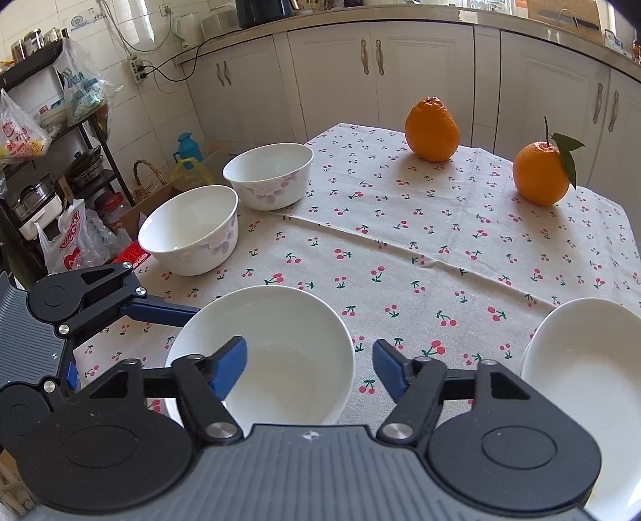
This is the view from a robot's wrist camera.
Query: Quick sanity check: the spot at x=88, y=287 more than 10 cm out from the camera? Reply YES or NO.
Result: YES
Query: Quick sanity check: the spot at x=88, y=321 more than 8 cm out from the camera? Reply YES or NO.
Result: YES
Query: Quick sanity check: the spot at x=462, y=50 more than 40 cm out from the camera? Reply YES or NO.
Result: YES
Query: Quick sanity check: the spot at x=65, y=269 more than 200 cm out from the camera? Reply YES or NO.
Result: NO
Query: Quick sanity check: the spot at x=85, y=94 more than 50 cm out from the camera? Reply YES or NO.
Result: YES
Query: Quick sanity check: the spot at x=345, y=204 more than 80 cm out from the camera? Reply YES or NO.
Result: NO
